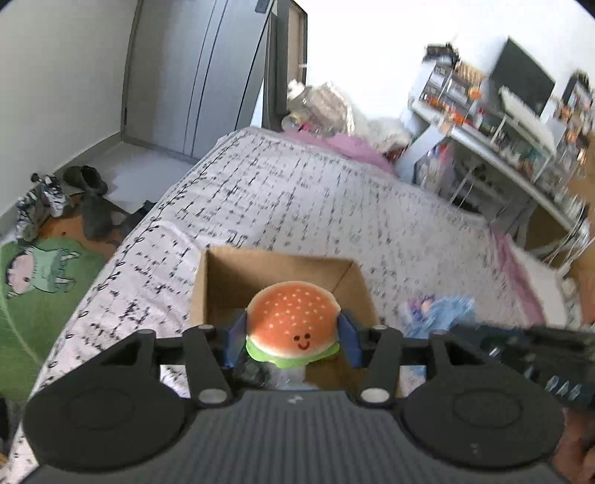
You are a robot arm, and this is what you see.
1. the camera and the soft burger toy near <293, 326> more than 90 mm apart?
yes
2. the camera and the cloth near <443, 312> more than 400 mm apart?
no
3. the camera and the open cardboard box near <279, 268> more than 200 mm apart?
yes
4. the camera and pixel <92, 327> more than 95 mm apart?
yes
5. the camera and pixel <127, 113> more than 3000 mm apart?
no
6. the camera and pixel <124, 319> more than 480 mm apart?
no
